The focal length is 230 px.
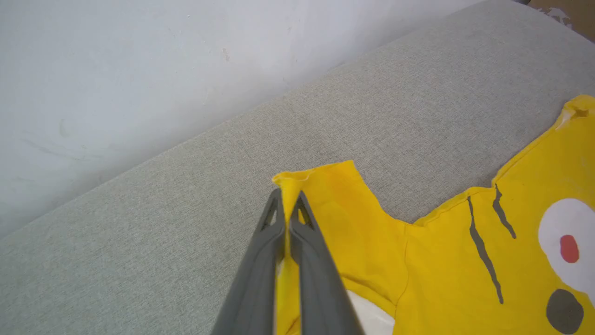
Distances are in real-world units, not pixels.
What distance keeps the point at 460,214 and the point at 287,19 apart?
1.037 feet

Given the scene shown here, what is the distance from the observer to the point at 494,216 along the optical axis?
20.3 cm

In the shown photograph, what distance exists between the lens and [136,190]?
0.797ft

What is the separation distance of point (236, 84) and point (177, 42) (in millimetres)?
109

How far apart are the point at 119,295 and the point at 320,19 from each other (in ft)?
1.350

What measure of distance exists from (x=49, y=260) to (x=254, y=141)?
231 mm

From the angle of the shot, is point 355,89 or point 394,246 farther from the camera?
point 355,89

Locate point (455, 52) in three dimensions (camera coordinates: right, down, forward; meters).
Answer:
(0.239, -0.163, 0.333)

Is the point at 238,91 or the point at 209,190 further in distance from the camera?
the point at 238,91

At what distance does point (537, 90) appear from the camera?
28.7cm

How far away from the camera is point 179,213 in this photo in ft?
0.733

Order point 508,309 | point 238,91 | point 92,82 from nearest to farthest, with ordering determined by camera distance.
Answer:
point 508,309 → point 92,82 → point 238,91

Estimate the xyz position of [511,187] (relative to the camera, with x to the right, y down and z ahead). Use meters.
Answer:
(0.211, 0.026, 0.215)

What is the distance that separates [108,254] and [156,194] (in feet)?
0.220

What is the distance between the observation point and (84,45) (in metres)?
0.220

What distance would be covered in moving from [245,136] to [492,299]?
27.3 centimetres

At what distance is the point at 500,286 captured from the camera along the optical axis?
175 mm

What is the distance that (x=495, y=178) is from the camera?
0.222 metres

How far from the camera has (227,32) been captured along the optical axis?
0.290m

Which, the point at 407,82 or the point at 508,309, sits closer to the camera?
the point at 508,309

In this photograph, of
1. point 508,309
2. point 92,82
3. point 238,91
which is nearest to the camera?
point 508,309

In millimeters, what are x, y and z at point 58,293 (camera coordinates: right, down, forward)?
(-212, 119, 191)

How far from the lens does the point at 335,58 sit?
43.3cm
